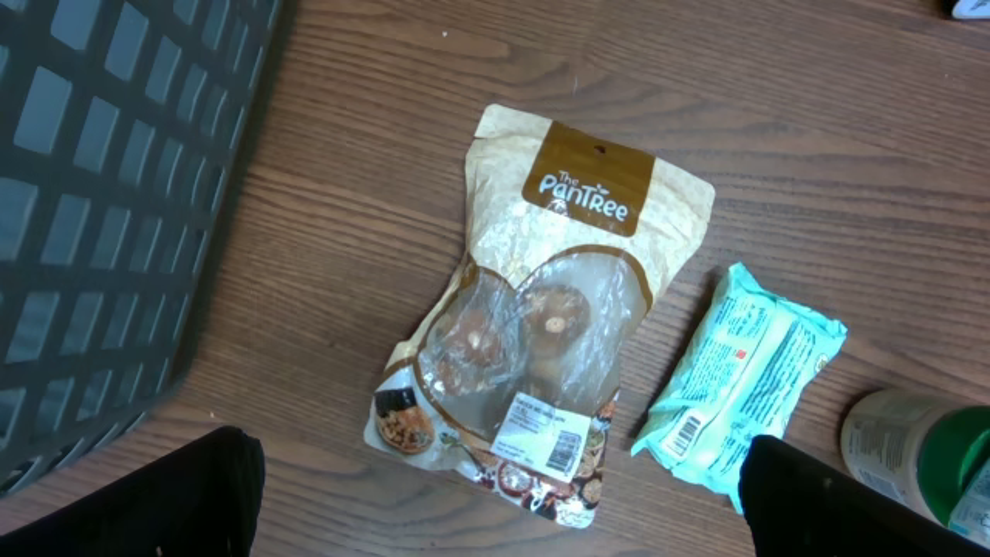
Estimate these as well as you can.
**Hand placement for shoving the bottle at column 916, row 435 away from the gripper: right or left side of it, from the camera's view?**
left

**Which edge should a side-to-side scan start from, left or right, if the tan snack pouch is meant to come after the bottle at column 916, row 435?**
right

